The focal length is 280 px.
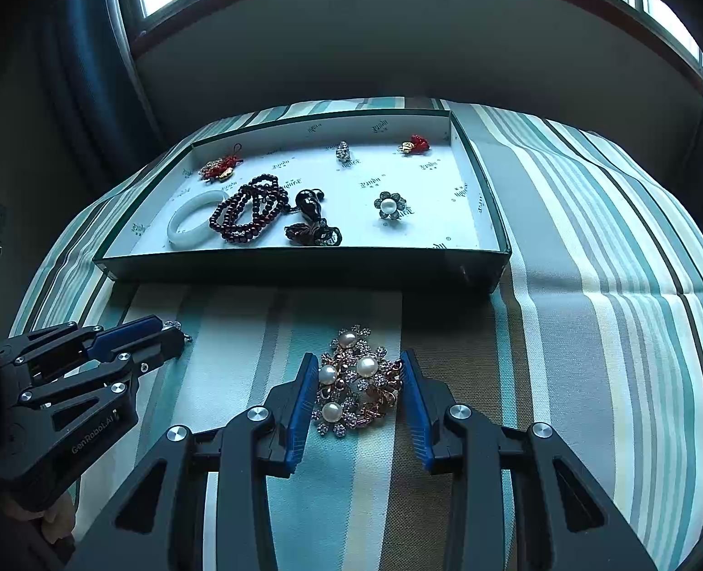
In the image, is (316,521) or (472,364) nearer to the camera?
(316,521)

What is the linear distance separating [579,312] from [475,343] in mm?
76

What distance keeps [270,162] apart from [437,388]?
0.281 metres

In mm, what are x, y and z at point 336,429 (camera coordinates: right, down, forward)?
(-7, 65, 113)

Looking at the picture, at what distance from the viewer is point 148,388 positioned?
0.136 meters

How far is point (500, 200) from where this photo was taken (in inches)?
7.76

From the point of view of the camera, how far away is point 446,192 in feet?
0.669

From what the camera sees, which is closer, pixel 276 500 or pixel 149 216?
pixel 276 500

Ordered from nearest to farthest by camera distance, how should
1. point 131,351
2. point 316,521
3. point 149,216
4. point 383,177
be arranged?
point 316,521 → point 131,351 → point 383,177 → point 149,216

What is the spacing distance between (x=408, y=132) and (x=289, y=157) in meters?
0.132

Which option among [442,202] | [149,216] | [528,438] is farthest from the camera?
[149,216]

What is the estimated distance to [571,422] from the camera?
93mm

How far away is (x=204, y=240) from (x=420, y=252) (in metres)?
0.178

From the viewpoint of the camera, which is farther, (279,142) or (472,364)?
(279,142)

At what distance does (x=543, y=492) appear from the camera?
1.58 inches

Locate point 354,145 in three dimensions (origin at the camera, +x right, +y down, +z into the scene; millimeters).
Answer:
(3, -149, 271)

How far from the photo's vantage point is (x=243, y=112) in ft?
2.255

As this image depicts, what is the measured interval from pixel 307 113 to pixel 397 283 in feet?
1.222

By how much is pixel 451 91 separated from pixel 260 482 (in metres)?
0.807

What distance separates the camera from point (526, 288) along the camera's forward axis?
0.144 metres

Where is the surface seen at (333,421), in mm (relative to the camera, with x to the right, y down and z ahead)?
(-8, 60, 113)

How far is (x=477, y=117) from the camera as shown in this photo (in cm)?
35.4

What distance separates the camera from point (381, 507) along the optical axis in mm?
91
